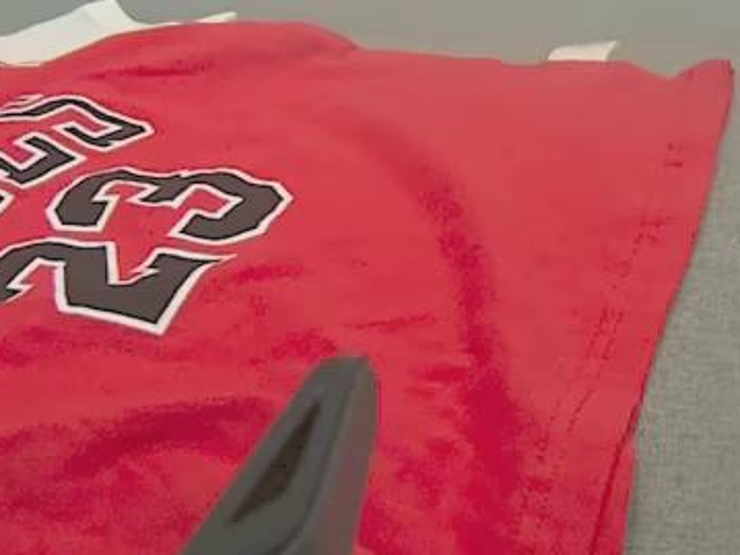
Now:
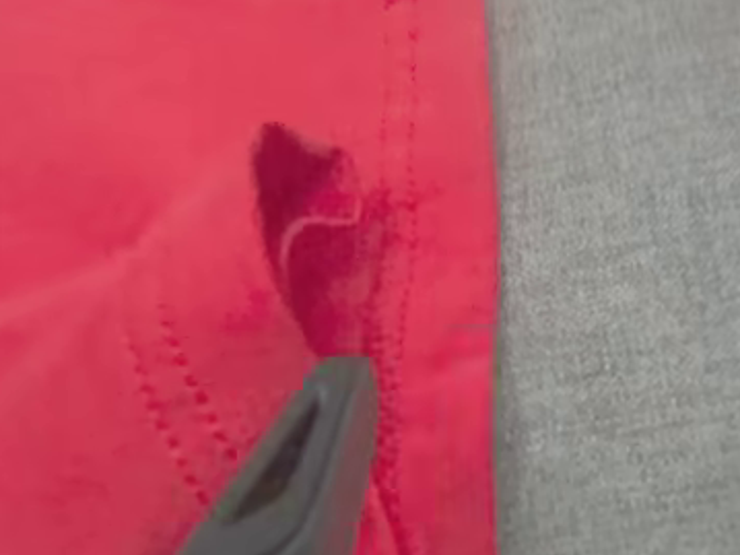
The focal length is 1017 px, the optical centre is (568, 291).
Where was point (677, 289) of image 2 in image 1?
out of view
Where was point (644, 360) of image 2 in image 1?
out of view
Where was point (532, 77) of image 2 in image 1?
out of view
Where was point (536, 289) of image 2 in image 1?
out of view
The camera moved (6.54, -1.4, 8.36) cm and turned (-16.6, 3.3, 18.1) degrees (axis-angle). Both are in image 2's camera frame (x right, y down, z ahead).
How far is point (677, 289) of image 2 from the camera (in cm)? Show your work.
Same point in image 1: out of view, so can't triangulate
Depth by eye ≈ 14.1 cm
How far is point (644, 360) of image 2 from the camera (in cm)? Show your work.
Same point in image 1: out of view, so can't triangulate
Depth by eye ≈ 13.5 cm
